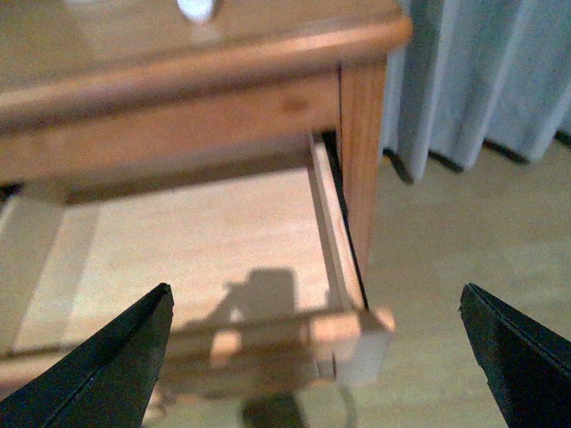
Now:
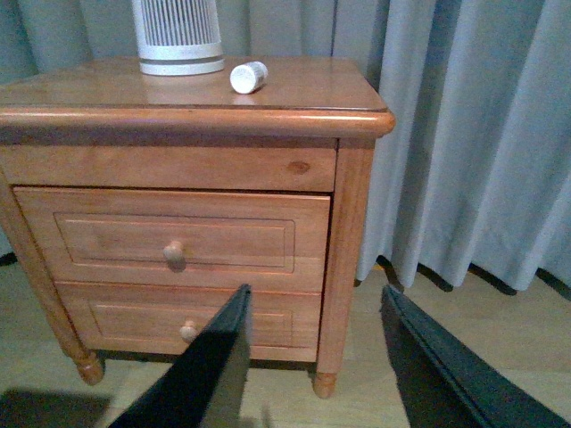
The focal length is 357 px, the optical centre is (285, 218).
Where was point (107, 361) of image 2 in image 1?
hidden
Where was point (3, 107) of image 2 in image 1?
out of view
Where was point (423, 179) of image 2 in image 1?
[429, 58]
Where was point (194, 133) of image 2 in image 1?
[157, 94]
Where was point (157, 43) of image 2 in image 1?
out of view
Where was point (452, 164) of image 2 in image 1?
[463, 31]
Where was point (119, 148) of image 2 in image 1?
[69, 128]
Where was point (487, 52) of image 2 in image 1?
out of view
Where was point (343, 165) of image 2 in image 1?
[349, 94]
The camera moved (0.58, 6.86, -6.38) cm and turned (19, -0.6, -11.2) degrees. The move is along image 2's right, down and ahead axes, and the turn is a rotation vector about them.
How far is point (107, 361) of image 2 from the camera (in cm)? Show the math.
In image 1: hidden, so can't triangulate
Depth ≈ 69.4 cm
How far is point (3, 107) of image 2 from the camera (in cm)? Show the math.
In image 1: out of view, so can't triangulate
Depth ≈ 37.0 cm
